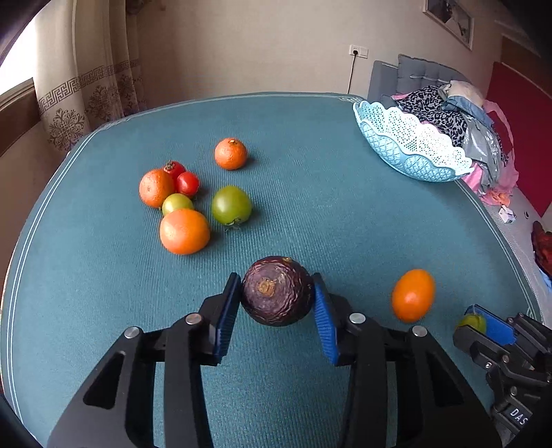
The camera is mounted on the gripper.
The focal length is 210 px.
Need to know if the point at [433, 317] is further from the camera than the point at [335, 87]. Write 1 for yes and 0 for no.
0
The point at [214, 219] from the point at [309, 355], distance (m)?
0.143 meters
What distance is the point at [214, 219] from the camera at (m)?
0.194 meters
